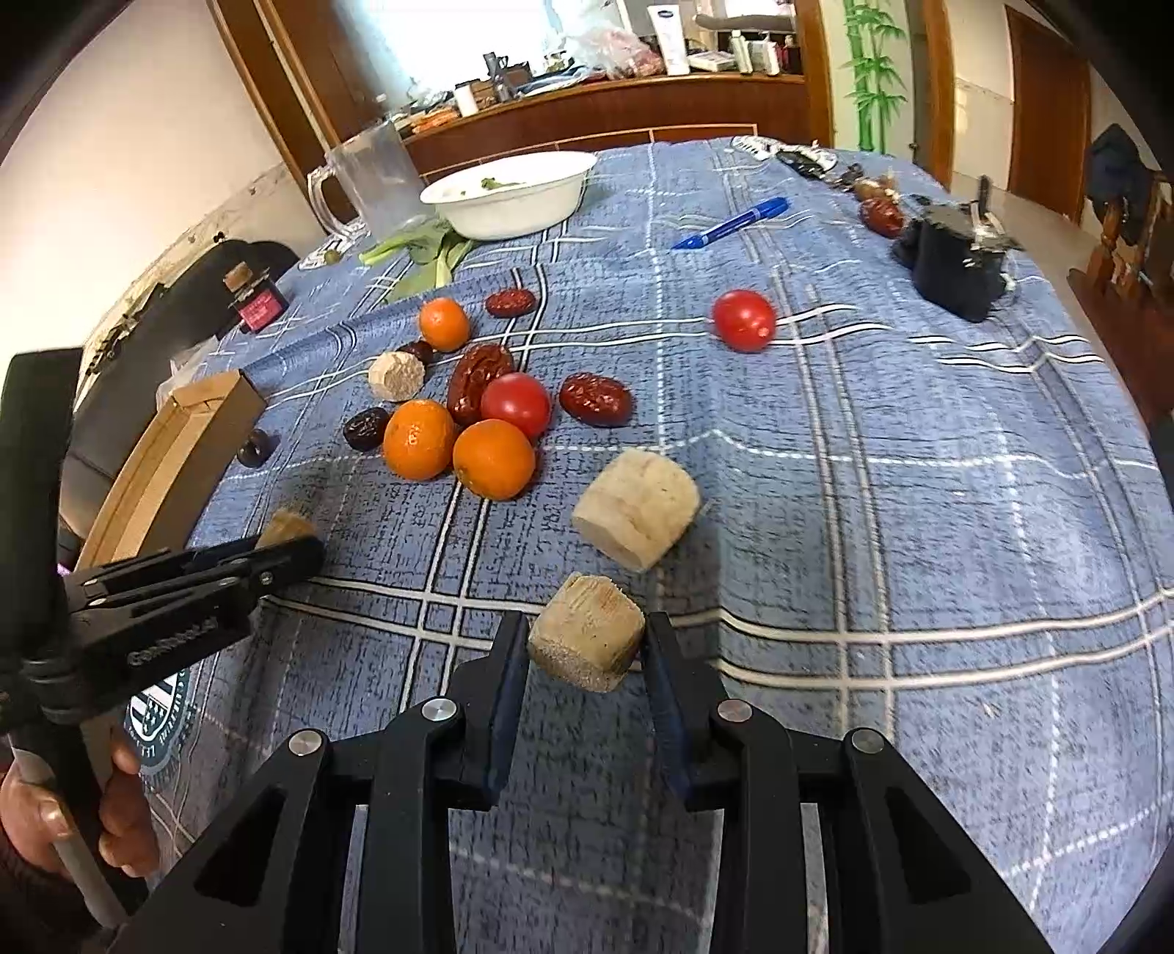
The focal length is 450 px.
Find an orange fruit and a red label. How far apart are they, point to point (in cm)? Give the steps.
Orange fruit: pixel (495, 459), depth ≈ 16.1 cm
Red label: pixel (263, 310), depth ≈ 40.1 cm
Offset across the image ≈ 41.0 cm
Depth offset = 40.1 - 16.1 = 24.0 cm
Straight-line distance = √(offset across the image² + depth offset²) = √(41.0² + 24.0²) = 47.5 cm
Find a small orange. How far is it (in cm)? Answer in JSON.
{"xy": [442, 319], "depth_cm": 23.3}
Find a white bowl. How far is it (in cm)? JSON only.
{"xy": [552, 180], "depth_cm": 26.6}
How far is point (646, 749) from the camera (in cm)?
11.7
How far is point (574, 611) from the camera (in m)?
0.11
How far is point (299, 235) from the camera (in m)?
1.20
